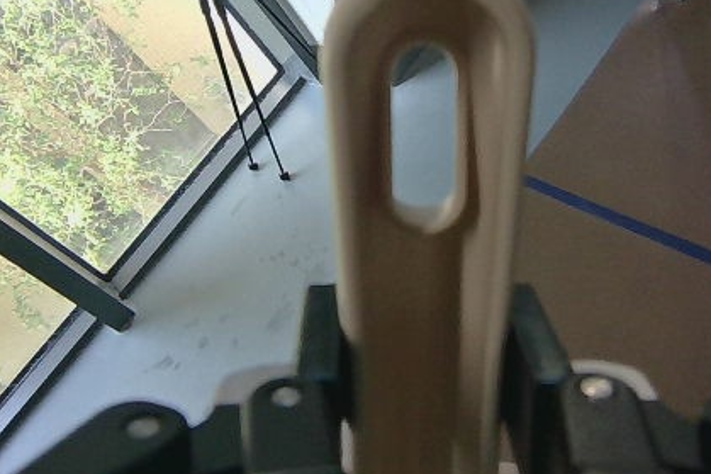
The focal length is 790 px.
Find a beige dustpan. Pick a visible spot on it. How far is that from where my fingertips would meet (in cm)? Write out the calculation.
Where the fingertips would meet: pixel (421, 320), depth ≈ 15.9 cm
Beige dustpan: pixel (425, 276), depth ≈ 13.4 cm
Forward = object depth - fingertip depth = 13.4 - 15.9 = -2.5 cm
Right of the fingertips ≈ -0.1 cm
Down from the fingertips ≈ -1.4 cm
Total distance = √(forward² + right² + down²) = √((-2.5)² + (-0.1)² + (-1.4)²) = 2.9 cm
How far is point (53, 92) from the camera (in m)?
1.842
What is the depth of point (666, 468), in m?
0.086
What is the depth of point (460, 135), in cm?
12.8
